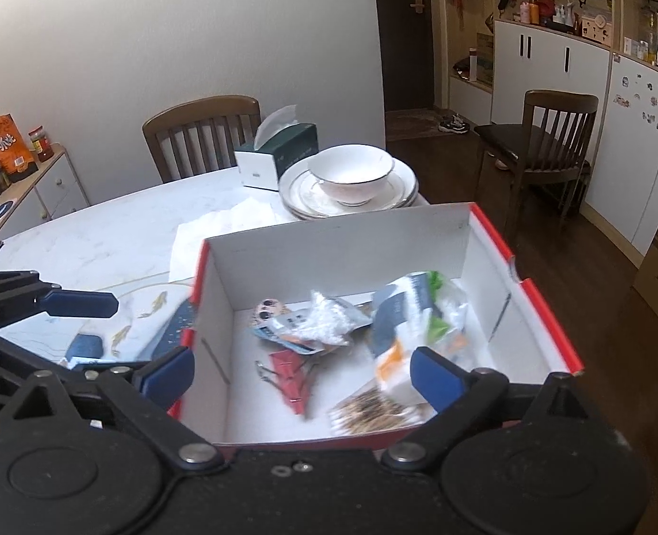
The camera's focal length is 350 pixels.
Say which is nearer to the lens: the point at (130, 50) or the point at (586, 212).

the point at (130, 50)

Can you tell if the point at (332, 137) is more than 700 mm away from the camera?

yes

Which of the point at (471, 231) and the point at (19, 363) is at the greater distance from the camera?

the point at (471, 231)

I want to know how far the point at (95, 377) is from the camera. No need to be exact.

74 mm

